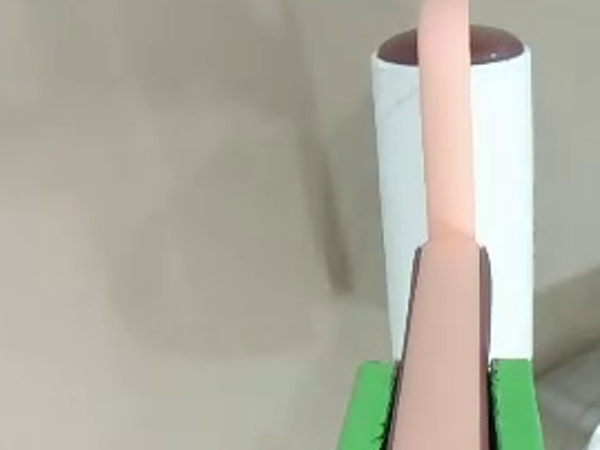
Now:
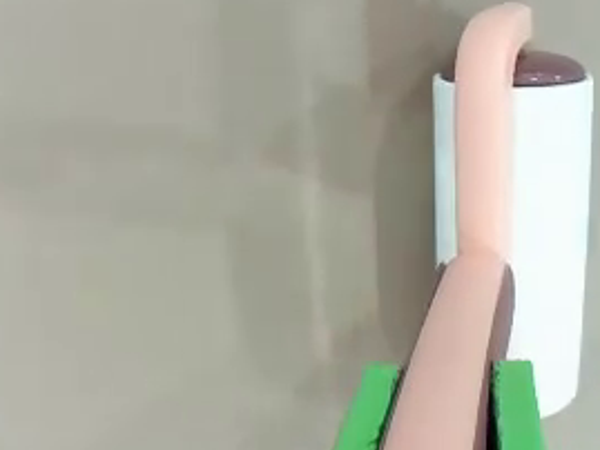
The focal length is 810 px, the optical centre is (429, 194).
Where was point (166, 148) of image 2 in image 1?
out of view
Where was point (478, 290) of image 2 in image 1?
moved
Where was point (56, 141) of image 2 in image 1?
out of view
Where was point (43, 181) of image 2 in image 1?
out of view
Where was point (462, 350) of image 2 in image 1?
moved
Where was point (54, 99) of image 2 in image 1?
out of view
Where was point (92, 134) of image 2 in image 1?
out of view
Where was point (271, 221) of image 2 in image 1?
out of view
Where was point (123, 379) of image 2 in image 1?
out of view
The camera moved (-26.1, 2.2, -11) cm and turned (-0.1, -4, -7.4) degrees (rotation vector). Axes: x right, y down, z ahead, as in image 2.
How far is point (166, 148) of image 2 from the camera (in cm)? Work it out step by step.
Same point in image 1: out of view, so can't triangulate
Depth by eye ~ 20.4 cm
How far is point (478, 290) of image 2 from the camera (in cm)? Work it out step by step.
Same point in image 1: it moved, so can't triangulate
Depth by eye ~ 17.9 cm
